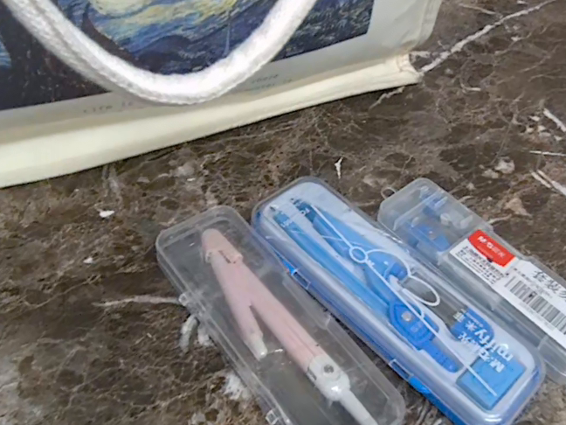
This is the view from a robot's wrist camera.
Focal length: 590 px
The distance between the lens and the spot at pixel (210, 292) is 27 centimeters.
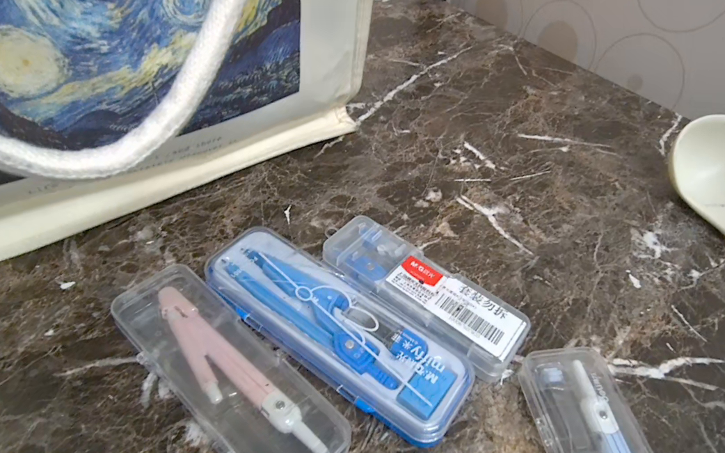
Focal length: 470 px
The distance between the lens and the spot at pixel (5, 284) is 27 centimeters.
